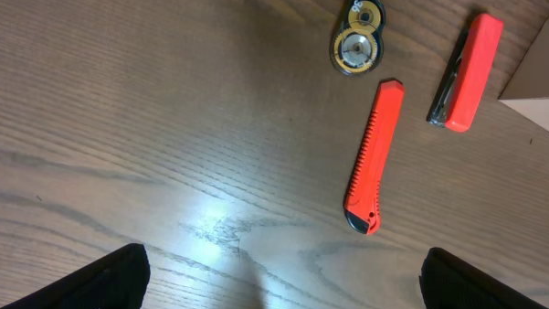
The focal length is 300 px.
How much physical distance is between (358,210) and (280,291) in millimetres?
118

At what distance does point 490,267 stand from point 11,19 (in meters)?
0.522

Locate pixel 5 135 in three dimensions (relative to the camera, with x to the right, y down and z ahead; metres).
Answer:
(-0.246, -0.017, 0.276)

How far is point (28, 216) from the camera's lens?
28.7 centimetres

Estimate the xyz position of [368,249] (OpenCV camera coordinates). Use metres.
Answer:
(0.098, 0.098, 0.303)

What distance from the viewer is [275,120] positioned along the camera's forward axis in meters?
0.281

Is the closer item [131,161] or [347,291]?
[131,161]

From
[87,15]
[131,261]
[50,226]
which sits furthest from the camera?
[50,226]

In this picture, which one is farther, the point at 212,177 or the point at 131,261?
the point at 212,177

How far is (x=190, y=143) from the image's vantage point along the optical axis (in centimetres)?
28.2

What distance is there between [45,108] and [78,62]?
0.171 ft

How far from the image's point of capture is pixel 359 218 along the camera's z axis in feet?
0.925

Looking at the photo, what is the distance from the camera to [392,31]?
0.273 metres

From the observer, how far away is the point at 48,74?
10.63 inches

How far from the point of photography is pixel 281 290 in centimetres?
30.7

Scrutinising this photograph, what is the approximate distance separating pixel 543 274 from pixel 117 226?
0.454 m

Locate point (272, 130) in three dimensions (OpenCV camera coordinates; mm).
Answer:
(-1, -23, 283)

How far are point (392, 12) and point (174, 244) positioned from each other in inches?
11.97

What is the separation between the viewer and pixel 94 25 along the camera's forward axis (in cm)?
26.5

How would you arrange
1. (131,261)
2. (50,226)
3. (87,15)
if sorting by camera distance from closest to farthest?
(131,261), (87,15), (50,226)

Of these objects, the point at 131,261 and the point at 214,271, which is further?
the point at 214,271

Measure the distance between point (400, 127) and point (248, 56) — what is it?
0.527 feet

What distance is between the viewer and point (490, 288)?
0.066 m
